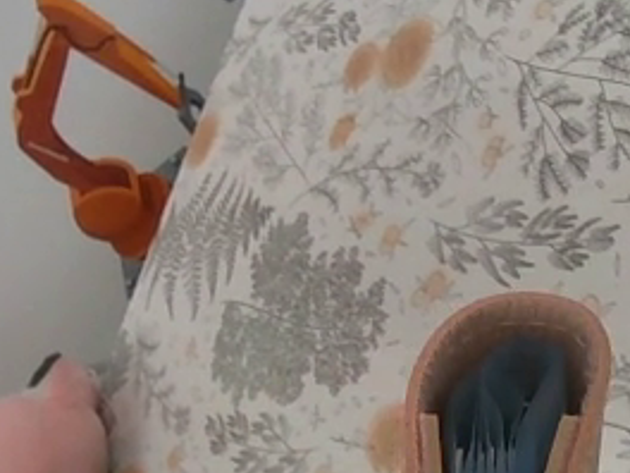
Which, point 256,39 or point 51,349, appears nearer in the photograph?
point 256,39

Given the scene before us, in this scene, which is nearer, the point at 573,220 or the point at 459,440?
the point at 459,440

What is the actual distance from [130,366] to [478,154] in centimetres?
32.0

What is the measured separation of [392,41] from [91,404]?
0.29 m

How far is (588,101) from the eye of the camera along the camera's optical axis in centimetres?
36.6

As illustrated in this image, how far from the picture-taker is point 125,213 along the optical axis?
0.76 meters

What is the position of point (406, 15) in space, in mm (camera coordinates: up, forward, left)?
(117, 504, -50)

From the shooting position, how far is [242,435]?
1.624ft

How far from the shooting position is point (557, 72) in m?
0.39

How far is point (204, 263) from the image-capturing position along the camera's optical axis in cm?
60.1

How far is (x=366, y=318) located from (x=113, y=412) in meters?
0.26

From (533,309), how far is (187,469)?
45.9 centimetres

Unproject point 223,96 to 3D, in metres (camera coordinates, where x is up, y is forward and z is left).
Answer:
(0.094, 0.664, 0.059)

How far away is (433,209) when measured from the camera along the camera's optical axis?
426mm

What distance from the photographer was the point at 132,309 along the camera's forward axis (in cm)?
66.6

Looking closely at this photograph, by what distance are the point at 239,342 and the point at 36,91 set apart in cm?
29.1

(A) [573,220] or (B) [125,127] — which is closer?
(A) [573,220]

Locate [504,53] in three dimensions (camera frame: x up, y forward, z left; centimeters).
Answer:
(8.3, 42.1, -8.6)

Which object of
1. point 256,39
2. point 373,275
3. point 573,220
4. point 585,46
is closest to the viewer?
point 573,220

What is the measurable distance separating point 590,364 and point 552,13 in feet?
1.12

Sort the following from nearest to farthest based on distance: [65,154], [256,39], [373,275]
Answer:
1. [373,275]
2. [256,39]
3. [65,154]

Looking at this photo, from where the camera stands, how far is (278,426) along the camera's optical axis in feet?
1.54

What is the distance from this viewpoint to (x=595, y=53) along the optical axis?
371 millimetres
